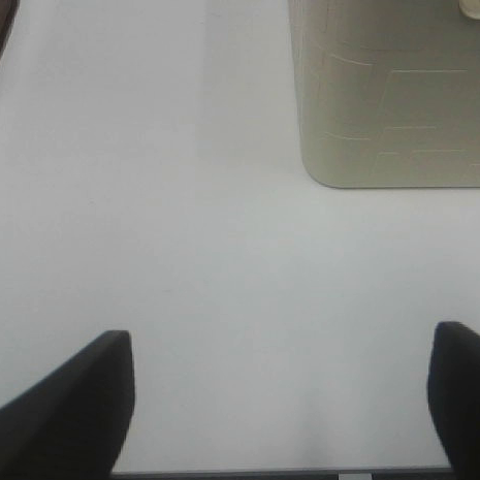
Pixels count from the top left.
How do I reposition the tool tip sideways and up or down so it's aimed at the beige basket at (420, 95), in cm?

9.4 to the right and 3.5 up

How far is the beige basket in front of your fingers, counting only the direction they point, in cm?

23.1

